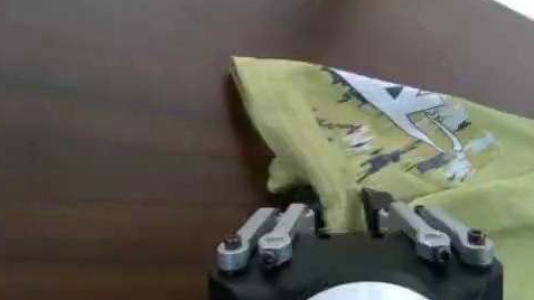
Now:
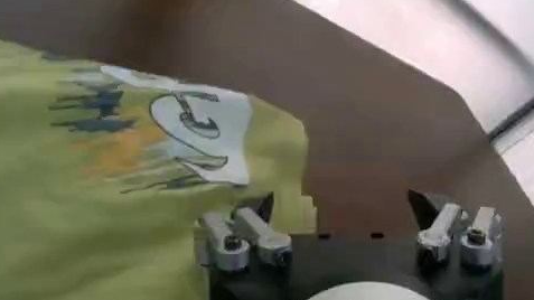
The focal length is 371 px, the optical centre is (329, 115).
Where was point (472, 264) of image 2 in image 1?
on the gripper
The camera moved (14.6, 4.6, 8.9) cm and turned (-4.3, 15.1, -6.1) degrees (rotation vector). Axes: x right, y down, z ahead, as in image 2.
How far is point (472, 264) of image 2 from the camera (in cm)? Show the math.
Match in image 1: it moves with the camera, so can't triangulate
Estimated depth ~ 12.2 cm
